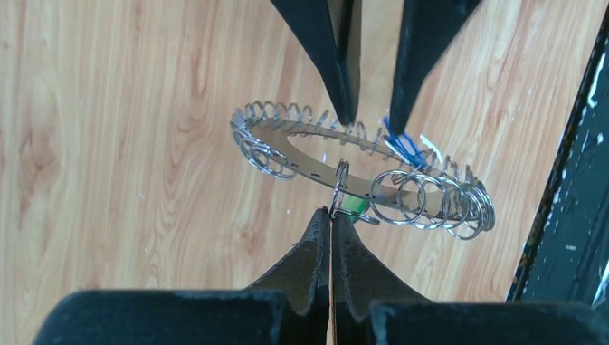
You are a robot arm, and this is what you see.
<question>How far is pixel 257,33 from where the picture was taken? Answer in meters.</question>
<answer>Roughly 0.397 m from the viewpoint.</answer>
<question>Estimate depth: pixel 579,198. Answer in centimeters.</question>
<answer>It's 34.3 cm away.</answer>
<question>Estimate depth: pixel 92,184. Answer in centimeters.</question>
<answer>47.9 cm, roughly.</answer>
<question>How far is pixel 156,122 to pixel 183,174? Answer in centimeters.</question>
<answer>Best guess: 6.4 cm.</answer>
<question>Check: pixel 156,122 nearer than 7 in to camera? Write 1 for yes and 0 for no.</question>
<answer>0</answer>
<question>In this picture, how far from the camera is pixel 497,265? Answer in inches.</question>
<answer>Estimated at 14.7 in.</answer>
